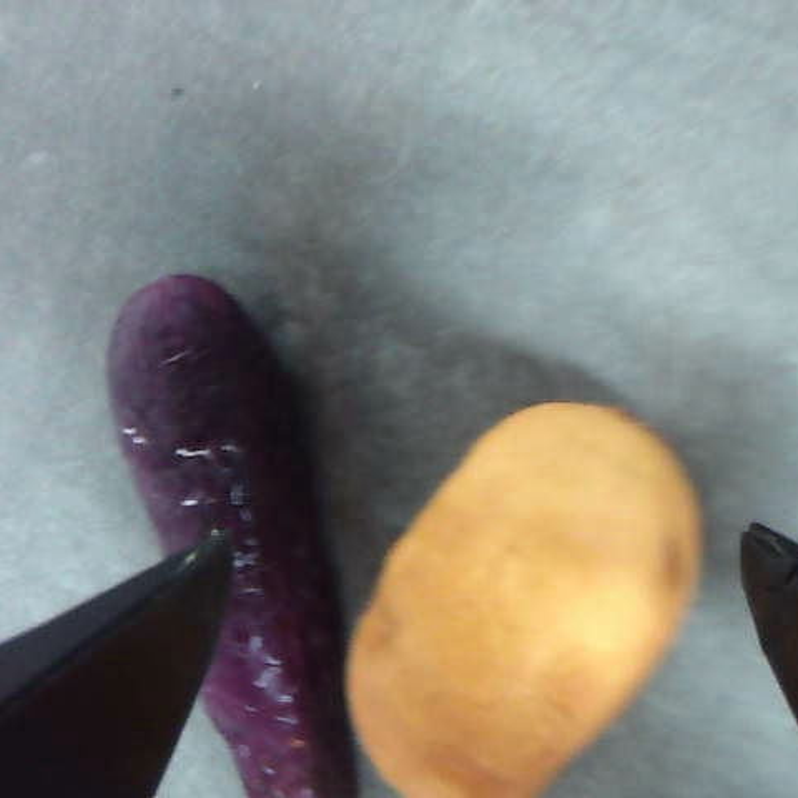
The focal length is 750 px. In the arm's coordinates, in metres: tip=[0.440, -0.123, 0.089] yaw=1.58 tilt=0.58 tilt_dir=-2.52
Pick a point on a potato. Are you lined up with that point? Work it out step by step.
Potato: pixel (527, 600)
Where the gripper would land: (517, 546)
Gap right in the image ≈ 0.002 m
Gap up in the image ≈ -0.010 m
Image right, in the arm's axes = (cos(yaw), sin(yaw)) = (cos(1.58), sin(1.58)) = (-0.009, 1.000)
Image up, in the arm's axes = (-sin(yaw), cos(yaw)) = (-1.000, -0.009)
Move = gap right × image right + gap up × image up = 0.002 × (-0.009, 1.000) + (-0.010) × (-1.000, -0.009) = (0.010, 0.002) m
Goal = tip + move = (0.440, -0.123) + (0.010, 0.002) = (0.450, -0.121) m
Distance to move = √(0.010² + 0.002²) = 0.010 m
Lined up (within 0.02 m)? 0.010 < 0.02, so yes
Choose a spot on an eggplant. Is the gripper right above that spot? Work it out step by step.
Eggplant: pixel (230, 501)
Where the gripper would land: (517, 546)
Gap right in the image ≈ -0.084 m
Gap up in the image ≈ 0.009 m
Image right, in the arm's axes = (cos(yaw), sin(yaw)) = (cos(1.58), sin(1.58)) = (-0.009, 1.000)
Image up, in the arm's axes = (-sin(yaw), cos(yaw)) = (-1.000, -0.009)
Move = gap right × image right + gap up × image up = -0.084 × (-0.009, 1.000) + 0.009 × (-1.000, -0.009) = (-0.008, -0.084) m
Goal = tip + move = (0.440, -0.123) + (-0.008, -0.084) = (0.432, -0.207) m
Distance to move = √((-0.008)² + (-0.084)²) = 0.084 m
Lined up (within 0.02 m)? 0.084 ≥ 0.02, so no
